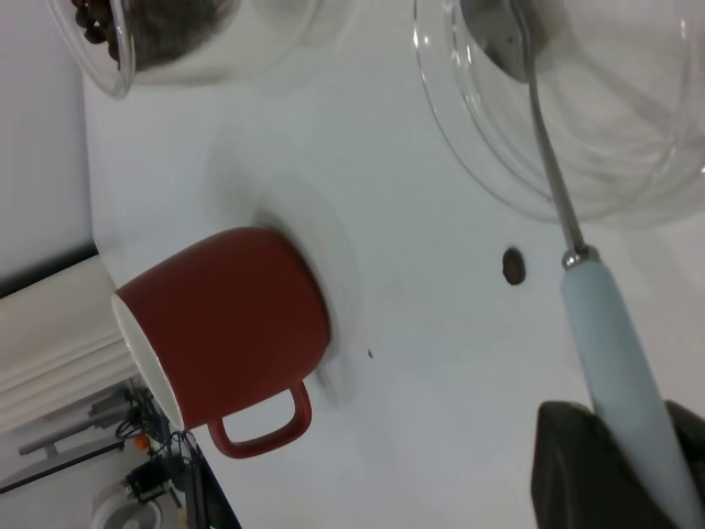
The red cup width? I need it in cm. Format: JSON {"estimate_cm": 10.7}
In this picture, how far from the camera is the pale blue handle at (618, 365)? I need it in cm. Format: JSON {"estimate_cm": 11.0}
